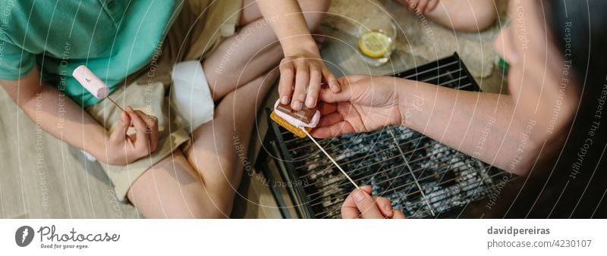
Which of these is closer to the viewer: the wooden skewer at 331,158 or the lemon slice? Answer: the wooden skewer
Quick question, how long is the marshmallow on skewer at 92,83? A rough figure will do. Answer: approximately 0.1 metres
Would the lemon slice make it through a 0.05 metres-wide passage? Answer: no
